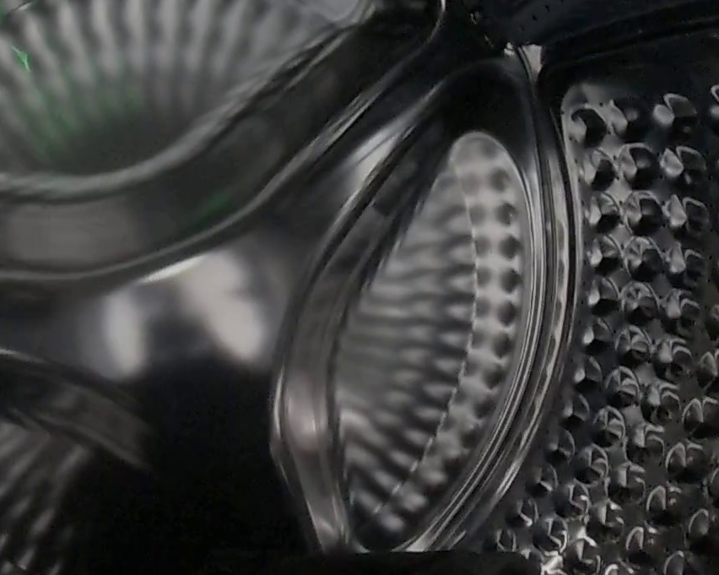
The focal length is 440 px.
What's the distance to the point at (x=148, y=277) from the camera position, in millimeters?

169 mm.

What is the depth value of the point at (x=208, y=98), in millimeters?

191 mm.

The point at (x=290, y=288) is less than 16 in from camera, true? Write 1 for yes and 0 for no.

1

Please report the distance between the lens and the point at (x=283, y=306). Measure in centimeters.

18.4 cm.

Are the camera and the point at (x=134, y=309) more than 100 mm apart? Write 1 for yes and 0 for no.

1

